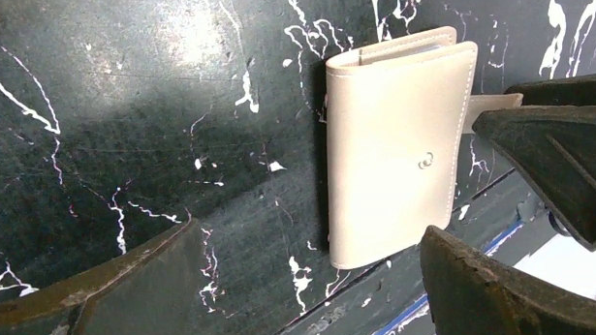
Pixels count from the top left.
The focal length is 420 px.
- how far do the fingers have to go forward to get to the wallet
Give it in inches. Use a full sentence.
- For the fingertips to be even with the wallet, the arm must advance 2.3 inches.
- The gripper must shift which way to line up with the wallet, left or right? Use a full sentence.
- The wallet lies to the gripper's right.
